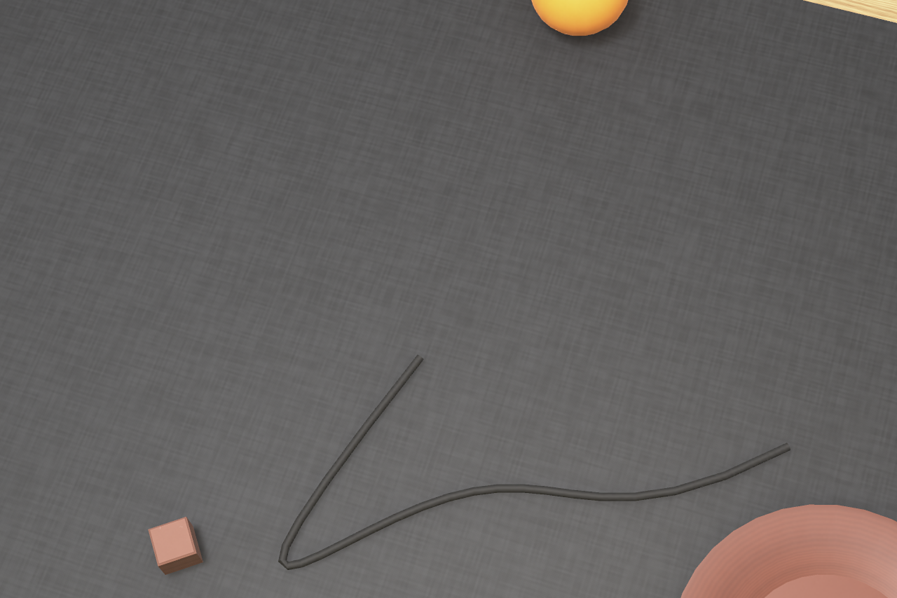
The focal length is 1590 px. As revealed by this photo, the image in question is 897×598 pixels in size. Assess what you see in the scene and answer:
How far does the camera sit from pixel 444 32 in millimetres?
1283

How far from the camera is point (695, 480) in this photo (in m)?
1.120

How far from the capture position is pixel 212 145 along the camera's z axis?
1250 millimetres

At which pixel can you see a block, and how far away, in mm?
(175, 545), 1093 mm

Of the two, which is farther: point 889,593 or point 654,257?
point 654,257

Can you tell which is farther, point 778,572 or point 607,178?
point 607,178

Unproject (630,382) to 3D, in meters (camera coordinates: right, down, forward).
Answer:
(0.133, 0.061, 1.157)

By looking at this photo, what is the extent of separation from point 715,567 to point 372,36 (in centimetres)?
50.6

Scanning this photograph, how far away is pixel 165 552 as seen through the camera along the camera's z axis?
1.091m

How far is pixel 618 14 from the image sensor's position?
124.3 centimetres

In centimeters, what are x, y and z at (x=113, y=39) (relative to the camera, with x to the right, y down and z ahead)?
(-27.3, -21.2, 129.3)

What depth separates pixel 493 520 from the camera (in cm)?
111.9

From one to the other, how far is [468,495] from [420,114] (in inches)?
12.43

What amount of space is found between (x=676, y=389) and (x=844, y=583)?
0.588 feet

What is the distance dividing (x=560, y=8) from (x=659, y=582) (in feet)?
1.457

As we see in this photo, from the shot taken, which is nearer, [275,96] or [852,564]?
[852,564]

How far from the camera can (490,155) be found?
4.056 feet

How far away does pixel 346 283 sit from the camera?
1197 mm
